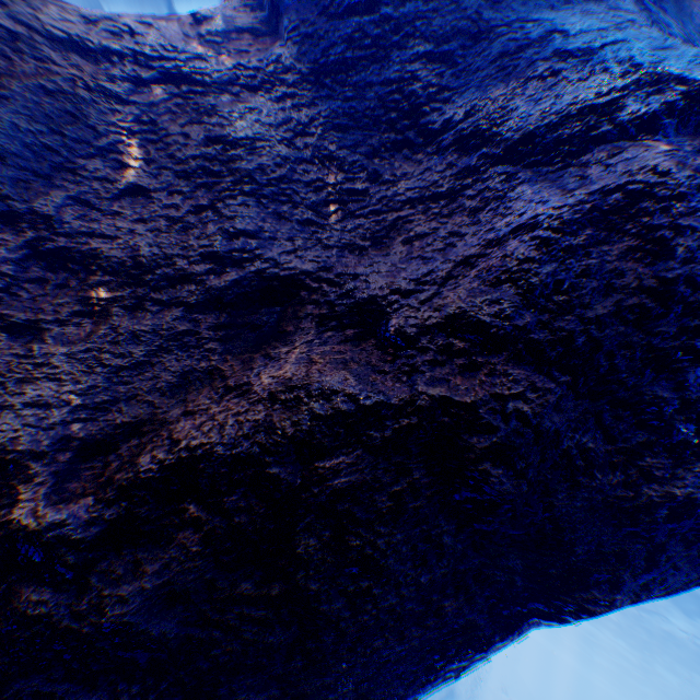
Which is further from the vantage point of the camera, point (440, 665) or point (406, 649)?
point (440, 665)

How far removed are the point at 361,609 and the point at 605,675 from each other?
240 ft

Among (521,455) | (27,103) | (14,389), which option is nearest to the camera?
(521,455)

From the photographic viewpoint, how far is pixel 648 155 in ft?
5.84

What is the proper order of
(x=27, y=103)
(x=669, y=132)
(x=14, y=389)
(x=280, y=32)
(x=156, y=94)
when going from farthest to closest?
1. (x=280, y=32)
2. (x=156, y=94)
3. (x=27, y=103)
4. (x=669, y=132)
5. (x=14, y=389)

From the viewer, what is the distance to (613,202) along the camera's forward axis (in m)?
1.71

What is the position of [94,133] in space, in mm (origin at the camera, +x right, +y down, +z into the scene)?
(-1763, -1491, 2416)

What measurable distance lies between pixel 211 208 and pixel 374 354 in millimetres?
1523

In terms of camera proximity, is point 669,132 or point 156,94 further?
point 156,94

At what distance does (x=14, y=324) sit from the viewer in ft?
6.31

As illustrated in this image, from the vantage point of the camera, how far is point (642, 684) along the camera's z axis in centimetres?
3825

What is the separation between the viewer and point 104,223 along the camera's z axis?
2.24 meters

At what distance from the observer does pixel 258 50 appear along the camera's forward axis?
296 cm

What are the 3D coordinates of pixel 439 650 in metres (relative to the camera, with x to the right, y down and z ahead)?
(0.48, 1.63, 1.90)

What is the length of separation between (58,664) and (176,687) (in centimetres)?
53

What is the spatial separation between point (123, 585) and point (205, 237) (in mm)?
1915

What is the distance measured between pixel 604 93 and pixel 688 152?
577mm

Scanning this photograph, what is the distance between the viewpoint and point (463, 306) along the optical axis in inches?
70.1

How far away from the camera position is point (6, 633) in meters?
1.47

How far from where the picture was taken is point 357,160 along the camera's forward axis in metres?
2.58

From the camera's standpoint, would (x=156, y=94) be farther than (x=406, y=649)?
Yes

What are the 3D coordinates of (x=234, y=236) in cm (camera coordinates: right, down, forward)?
(-76, -74, 230)

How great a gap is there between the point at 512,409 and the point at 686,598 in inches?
1016
